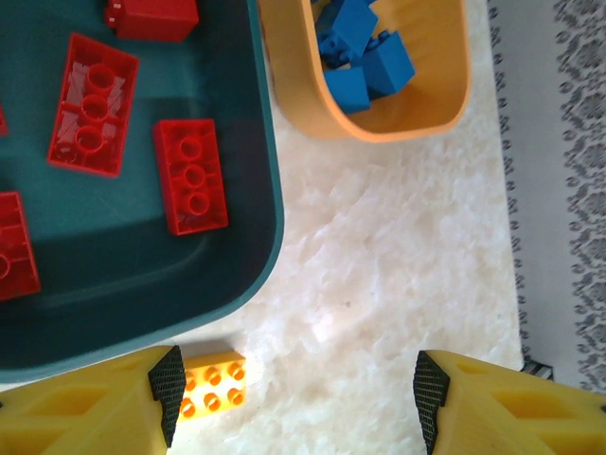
If you cut the photo in half but wanted to keep the red lego located at 99,78, which half would you throw away, right or left?
=> right
I want a half-size crop that excludes the part of the dark teal container located at 127,284. Which half do I discard, left or right?
=> left
For someone looking through this camera's viewfinder, is the red lego located at 99,78 on their left or right?
=> left
The dark teal container located at 127,284 should sit in the middle of the final image. Adding canvas is not allowed, only trimming: which side, left or right?
=> right
